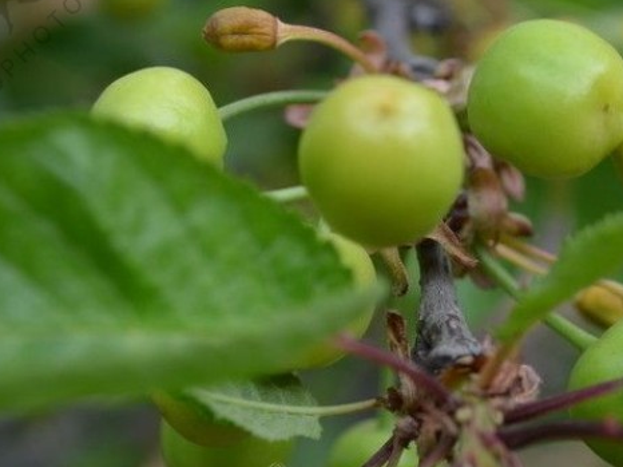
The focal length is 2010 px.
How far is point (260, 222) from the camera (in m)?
0.18
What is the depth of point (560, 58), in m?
0.19
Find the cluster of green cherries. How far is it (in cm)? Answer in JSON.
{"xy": [420, 179], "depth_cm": 17.7}
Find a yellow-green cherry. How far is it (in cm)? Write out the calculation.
Position in the image: (381, 159)
Endpoints: (372, 75), (391, 245)
Span in pixels = sqrt((391 - 372)**2 + (245 - 75)**2) = 171 px
Real span ~ 1.5 cm
Distance from the camera = focal length * real span / span in pixels = 2010 * 1.5 / 171 = 17.6 cm
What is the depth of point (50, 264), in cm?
17.5
